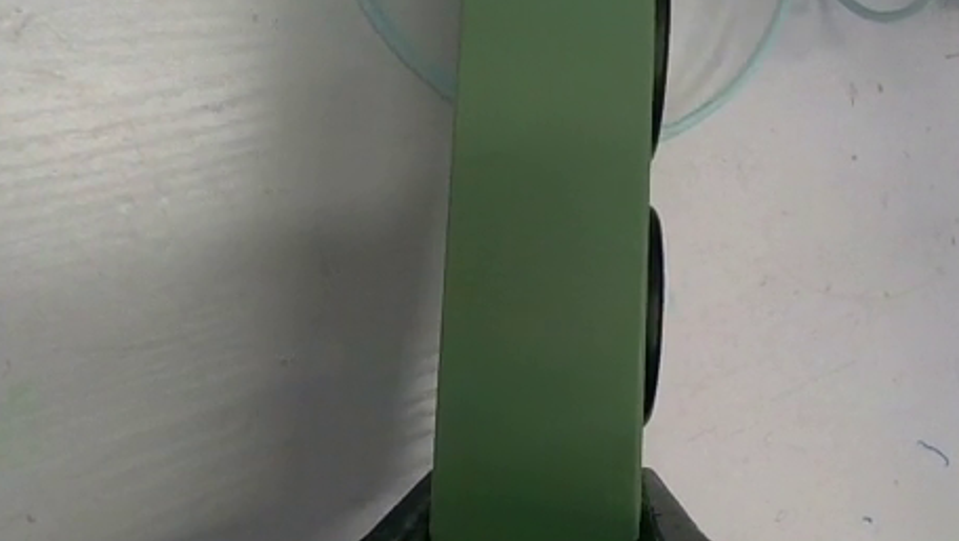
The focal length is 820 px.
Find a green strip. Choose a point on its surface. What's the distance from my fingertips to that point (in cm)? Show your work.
Where the fingertips would meet: pixel (546, 479), depth ≈ 14.8 cm
Green strip: pixel (533, 521), depth ≈ 10.8 cm
Forward = object depth - fingertip depth = 10.8 - 14.8 = -4.0 cm
Right of the fingertips ≈ 0.0 cm
Down from the fingertips ≈ -0.1 cm
Distance = √(forward² + right² + down²) = √((-4.0)² + 0.0² + (-0.1)²) = 4.0 cm
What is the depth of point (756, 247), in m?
0.24
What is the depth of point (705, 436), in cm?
22.8
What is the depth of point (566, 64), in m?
0.11
